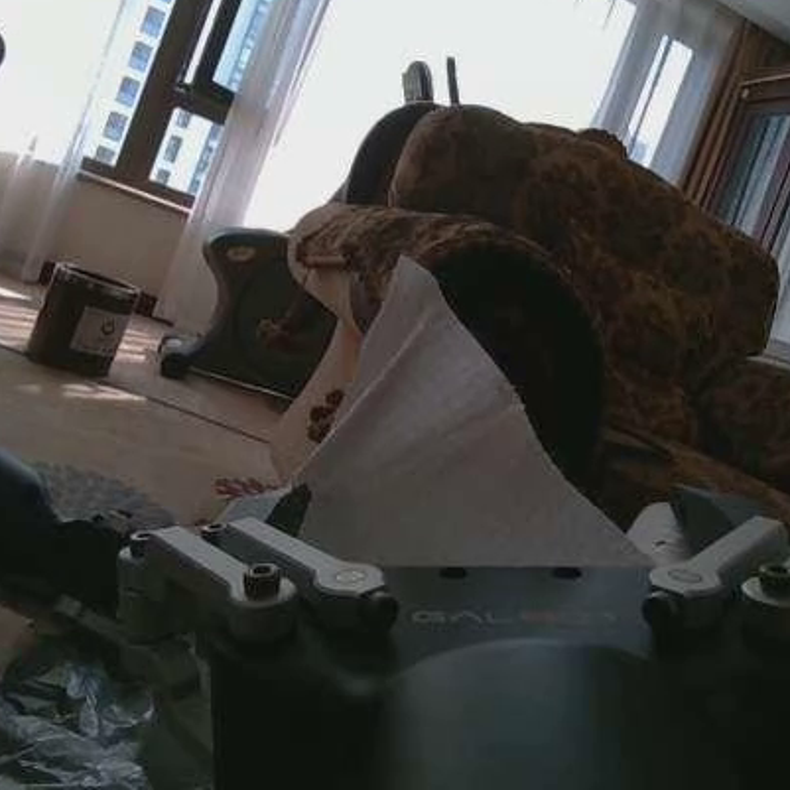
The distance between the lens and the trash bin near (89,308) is 2.0 m.
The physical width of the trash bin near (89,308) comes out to 0.2 m.
